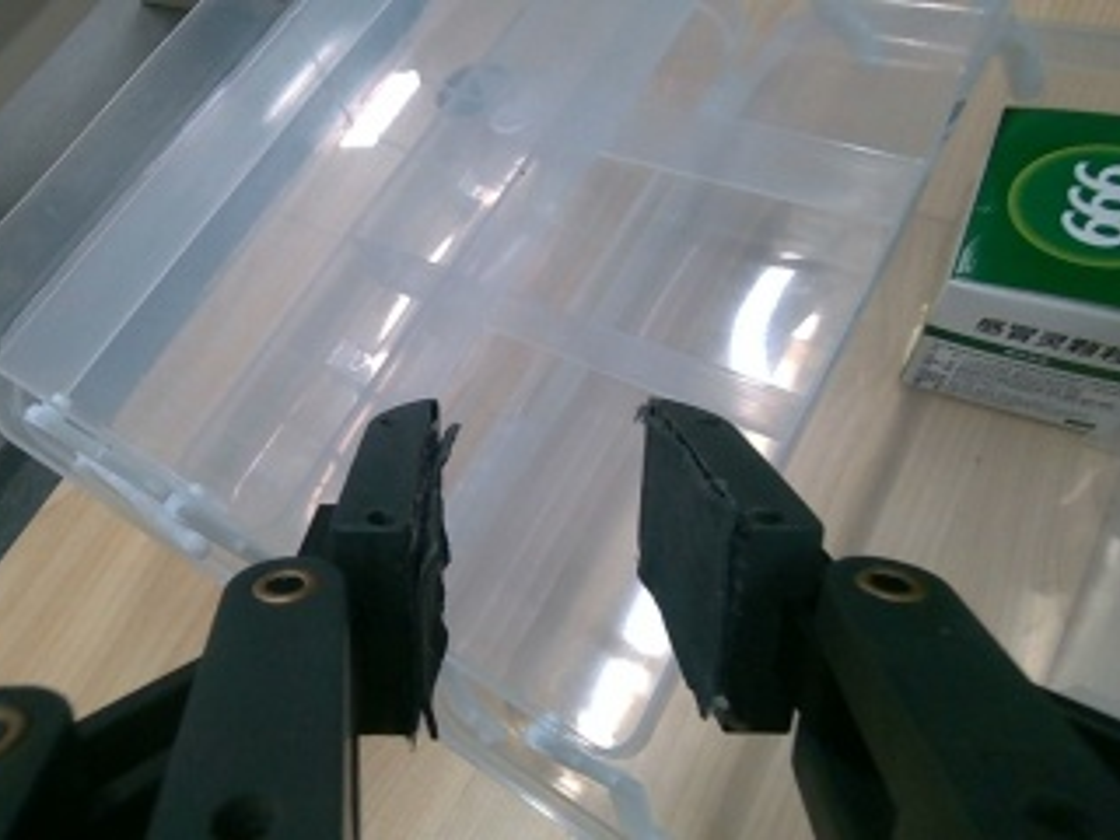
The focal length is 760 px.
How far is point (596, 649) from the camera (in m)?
0.32
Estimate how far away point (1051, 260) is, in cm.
25.4
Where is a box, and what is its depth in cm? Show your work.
Location: (1069, 306)
Edges: (1038, 419), (1117, 117)
Size in the image = sqrt((1117 - 1038)^2 + (419 - 117)^2) = 312 px
Real size: about 11.1 cm
Distance from the camera = focal length * real size / size in the image = 760 * 11.1 / 312 = 27.0 cm
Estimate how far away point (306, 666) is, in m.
0.06
